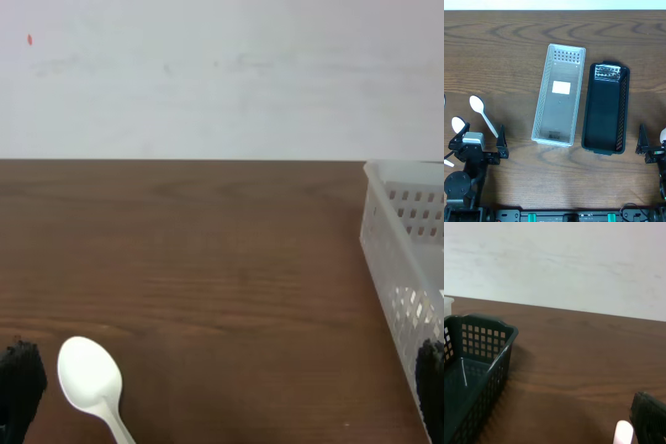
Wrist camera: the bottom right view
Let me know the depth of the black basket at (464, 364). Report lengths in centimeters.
34.6 cm

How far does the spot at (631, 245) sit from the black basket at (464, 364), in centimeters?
48.2 cm

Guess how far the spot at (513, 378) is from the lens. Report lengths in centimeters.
34.3 cm

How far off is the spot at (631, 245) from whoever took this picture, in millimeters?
521 mm

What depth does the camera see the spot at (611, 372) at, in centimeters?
39.5 cm

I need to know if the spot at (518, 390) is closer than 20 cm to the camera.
Nope

